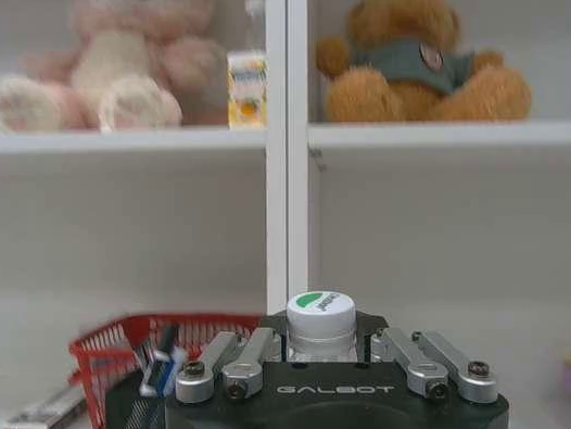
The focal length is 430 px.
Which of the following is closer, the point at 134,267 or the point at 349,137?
the point at 349,137

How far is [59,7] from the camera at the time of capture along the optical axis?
0.670 metres

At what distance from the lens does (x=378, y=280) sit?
61.7 cm

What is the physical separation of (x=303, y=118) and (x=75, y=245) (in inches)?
18.30

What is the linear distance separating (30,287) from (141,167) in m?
0.308

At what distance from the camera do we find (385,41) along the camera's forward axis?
0.516 meters

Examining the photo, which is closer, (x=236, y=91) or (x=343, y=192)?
(x=236, y=91)

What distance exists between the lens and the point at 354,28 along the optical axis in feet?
1.860

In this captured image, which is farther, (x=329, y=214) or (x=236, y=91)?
(x=329, y=214)

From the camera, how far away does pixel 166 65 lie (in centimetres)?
53.5

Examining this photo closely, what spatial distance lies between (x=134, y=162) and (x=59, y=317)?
0.335m

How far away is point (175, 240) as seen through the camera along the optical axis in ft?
2.122

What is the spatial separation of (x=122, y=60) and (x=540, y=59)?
55.5 cm

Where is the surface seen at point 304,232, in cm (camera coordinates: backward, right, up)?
(-38.8, 1.8, -1.7)

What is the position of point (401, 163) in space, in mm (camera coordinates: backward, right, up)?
(-513, 141, 62)

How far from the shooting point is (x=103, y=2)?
20.94 inches

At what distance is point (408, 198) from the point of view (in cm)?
60.8
